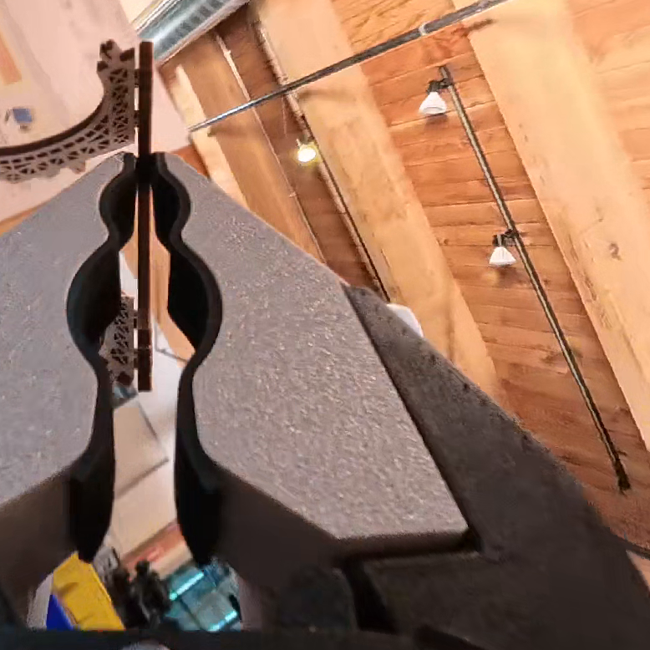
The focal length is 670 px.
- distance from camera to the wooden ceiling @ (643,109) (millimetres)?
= 2903
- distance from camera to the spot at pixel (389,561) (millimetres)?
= 70
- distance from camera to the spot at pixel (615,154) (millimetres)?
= 3020
